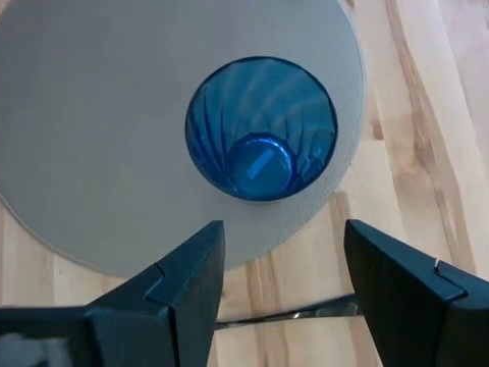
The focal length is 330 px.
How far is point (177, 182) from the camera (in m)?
0.299
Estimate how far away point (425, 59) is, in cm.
32.7
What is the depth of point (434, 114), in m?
0.315
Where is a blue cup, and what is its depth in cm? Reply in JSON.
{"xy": [261, 126], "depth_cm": 29.3}
